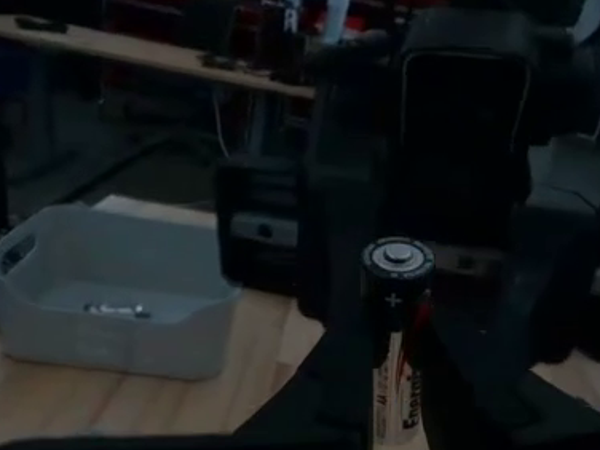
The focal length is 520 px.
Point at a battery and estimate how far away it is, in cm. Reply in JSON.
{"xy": [398, 259], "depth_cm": 10.3}
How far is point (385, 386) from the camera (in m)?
0.107
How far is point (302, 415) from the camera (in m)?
0.062
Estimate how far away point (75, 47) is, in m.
2.380
